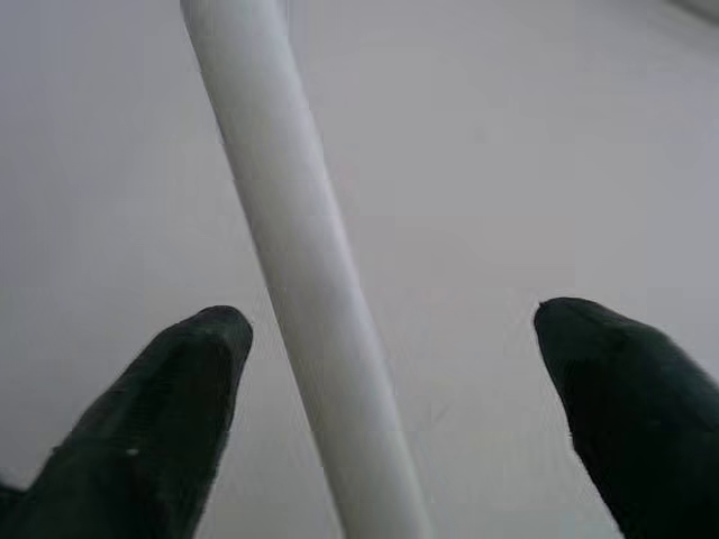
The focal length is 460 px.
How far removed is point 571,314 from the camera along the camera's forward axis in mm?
87

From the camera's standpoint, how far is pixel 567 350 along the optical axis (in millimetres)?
85

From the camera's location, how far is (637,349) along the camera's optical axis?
0.071m

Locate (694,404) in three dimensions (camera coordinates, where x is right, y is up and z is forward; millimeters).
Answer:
(44, -18, 61)

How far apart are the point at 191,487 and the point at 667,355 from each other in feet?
0.247

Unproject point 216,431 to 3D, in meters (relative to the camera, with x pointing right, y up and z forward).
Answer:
(-0.026, -0.029, 0.080)

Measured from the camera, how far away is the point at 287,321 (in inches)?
3.82

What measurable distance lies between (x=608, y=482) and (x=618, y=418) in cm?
1.2

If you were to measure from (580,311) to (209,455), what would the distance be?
72mm

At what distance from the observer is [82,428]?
2.42 inches

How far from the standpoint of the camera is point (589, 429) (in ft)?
0.254

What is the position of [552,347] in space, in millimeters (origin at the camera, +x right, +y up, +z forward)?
(38, -16, 92)

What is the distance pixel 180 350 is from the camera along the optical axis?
75 millimetres

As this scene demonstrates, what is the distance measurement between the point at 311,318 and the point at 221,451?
0.031 meters

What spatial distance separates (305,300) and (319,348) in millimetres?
11

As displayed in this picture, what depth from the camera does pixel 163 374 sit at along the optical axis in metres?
0.069

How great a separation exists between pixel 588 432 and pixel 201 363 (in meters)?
0.067

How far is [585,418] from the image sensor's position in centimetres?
7.8
